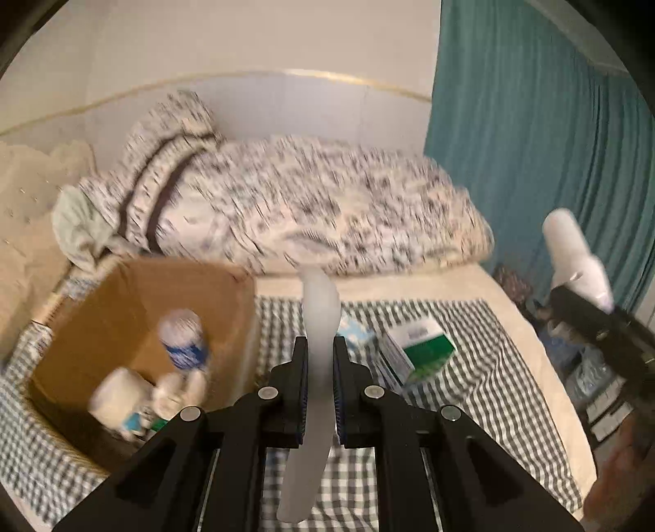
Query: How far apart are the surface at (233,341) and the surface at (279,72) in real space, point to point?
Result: 123.0 centimeters
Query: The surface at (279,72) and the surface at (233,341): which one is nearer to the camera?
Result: the surface at (233,341)
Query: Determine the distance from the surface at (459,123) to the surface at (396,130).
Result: 40.2 centimeters
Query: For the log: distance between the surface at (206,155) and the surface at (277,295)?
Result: 41.0 centimeters
